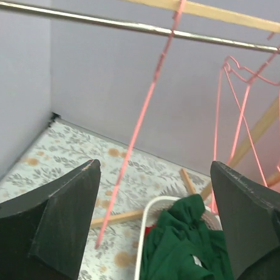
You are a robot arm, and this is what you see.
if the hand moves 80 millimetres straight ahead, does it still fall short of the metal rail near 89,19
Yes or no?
yes
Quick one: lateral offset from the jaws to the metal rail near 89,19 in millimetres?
left 68 millimetres
